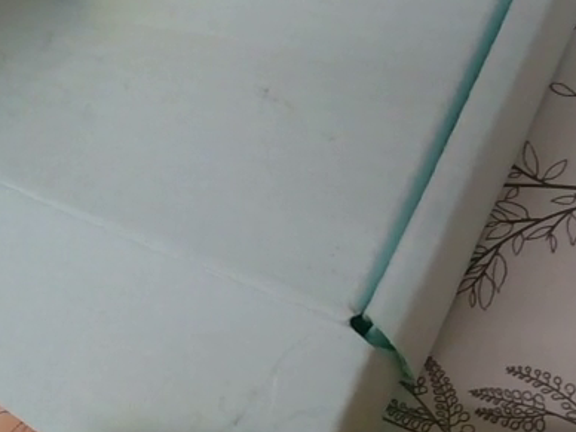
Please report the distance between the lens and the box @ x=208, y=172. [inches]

Close to 4.0 in.

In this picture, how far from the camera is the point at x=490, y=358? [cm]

Roughly 11.1 cm.

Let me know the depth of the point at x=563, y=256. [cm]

Roughly 11.5 cm.

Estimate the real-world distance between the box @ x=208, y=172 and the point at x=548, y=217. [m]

Estimated: 0.068 m.

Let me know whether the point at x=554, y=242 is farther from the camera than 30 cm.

No

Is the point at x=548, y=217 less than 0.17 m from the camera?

Yes

